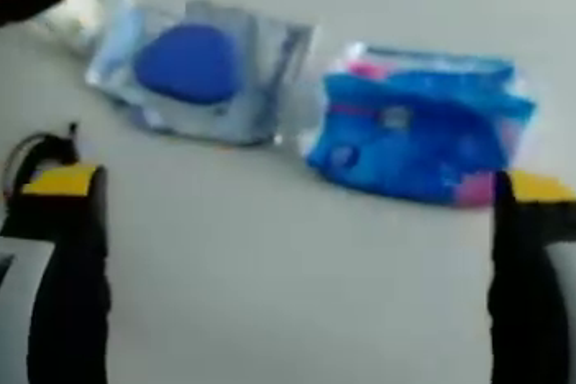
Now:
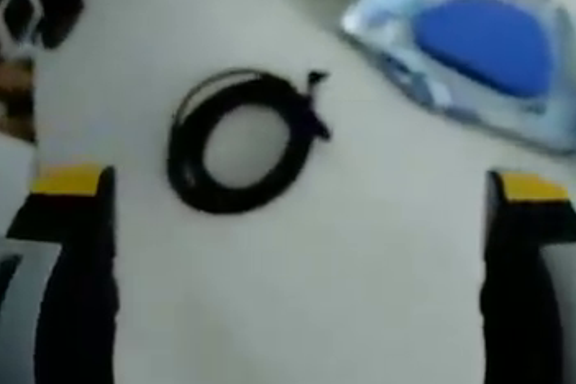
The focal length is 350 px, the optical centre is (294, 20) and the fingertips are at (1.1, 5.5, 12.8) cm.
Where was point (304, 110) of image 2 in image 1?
[72, 157]
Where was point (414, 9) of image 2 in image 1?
[135, 51]
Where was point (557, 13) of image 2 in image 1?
[248, 20]
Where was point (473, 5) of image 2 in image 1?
[175, 36]
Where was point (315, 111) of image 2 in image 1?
[77, 155]
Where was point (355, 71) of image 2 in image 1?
[100, 114]
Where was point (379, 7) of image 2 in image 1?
[108, 58]
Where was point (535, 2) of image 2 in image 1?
[227, 16]
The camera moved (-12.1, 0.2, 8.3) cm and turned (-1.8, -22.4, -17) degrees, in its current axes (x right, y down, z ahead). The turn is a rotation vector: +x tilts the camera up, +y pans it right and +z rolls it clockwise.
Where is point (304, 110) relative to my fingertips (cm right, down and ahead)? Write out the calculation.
Match in image 1: (72, 157)
Lens distortion: too large to triangulate
Estimated depth ≈ 22.2 cm
Right of the camera ≈ 0.7 cm
Down from the camera ≈ 5.9 cm
From the fingertips = (right, down, depth) - fingertips = (0.7, 5.9, 22.2) - (1.1, 5.5, 12.8) = (-0.4, 0.4, 9.4) cm
Between the fingers? no
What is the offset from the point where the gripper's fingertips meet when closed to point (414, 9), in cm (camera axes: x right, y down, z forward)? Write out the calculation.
Match in image 1: (135, 51)
Lens distortion: too large to triangulate
Estimated depth ≈ 26.7 cm
Right of the camera ≈ 9.6 cm
Down from the camera ≈ -0.9 cm
From the fingertips = (right, down, depth) - fingertips = (9.6, -0.9, 26.7) - (1.1, 5.5, 12.8) = (8.5, -6.4, 13.9) cm
Between the fingers? no
